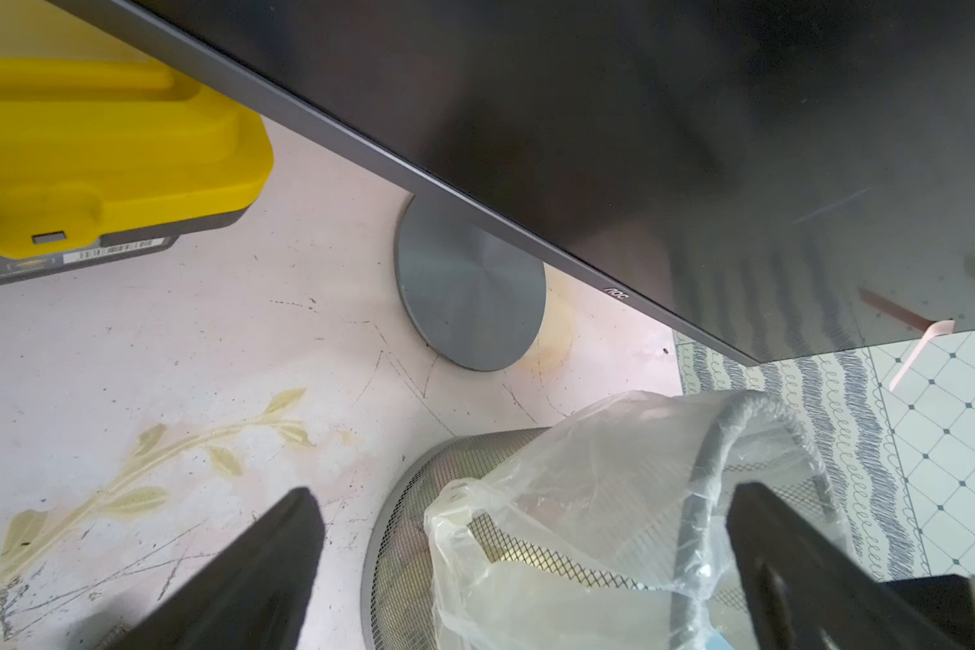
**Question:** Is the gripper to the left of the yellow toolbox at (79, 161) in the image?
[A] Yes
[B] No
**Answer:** B

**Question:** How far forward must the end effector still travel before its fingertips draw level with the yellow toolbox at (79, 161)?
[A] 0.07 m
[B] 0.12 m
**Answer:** A

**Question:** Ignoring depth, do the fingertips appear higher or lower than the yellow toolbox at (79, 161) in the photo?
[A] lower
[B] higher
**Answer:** A

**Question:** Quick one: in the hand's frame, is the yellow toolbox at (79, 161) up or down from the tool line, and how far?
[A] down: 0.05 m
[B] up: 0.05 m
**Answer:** B

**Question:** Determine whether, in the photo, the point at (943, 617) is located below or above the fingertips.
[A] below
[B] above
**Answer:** A

